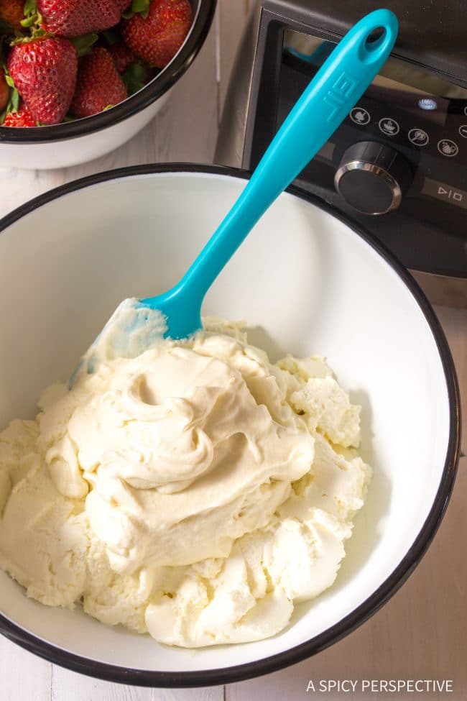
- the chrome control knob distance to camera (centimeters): 62.3
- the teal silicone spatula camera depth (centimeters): 61.4
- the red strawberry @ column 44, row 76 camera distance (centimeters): 67.9
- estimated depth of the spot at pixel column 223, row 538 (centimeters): 62.6
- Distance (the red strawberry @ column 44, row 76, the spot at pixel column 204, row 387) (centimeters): 22.0
